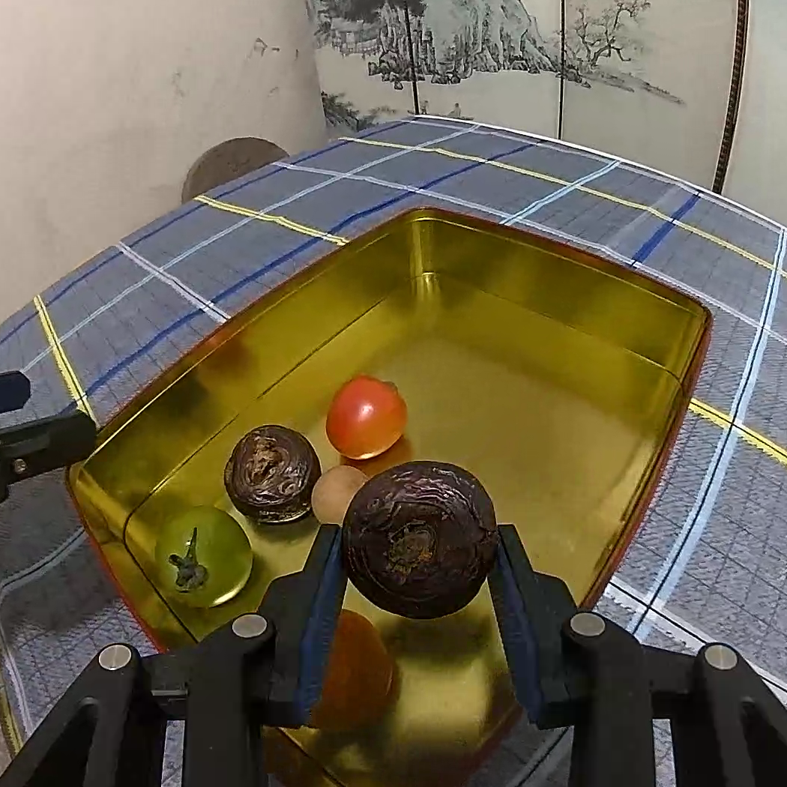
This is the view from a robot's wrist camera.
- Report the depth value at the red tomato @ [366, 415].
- The camera is 0.178 meters from the red tomato @ [366, 415].
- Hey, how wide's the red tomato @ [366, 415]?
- Just about 0.034 meters.
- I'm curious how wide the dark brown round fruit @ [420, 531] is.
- It measures about 0.037 meters.
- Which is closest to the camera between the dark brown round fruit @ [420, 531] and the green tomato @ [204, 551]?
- The dark brown round fruit is nearer the lens.
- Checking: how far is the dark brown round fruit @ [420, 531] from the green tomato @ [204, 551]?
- Straight line: 0.080 meters.
